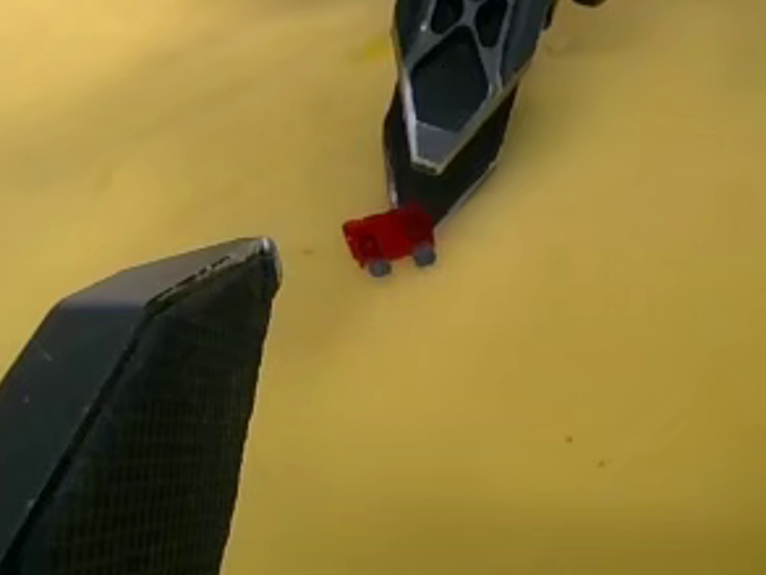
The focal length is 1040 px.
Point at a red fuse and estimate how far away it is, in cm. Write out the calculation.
Pixel: (385, 239)
Opposite edges: (349, 250), (433, 231)
Apparent size = √((433 − 349)² + (250 − 231)²) = 86 px
Real size ≈ 1.8 cm
Distance from the camera = focal length × real size / apparent size = 1040 × 1.8 / 86 = 21.8 cm
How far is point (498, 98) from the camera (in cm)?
21.7
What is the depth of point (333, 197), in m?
0.243
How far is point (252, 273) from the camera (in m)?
0.095
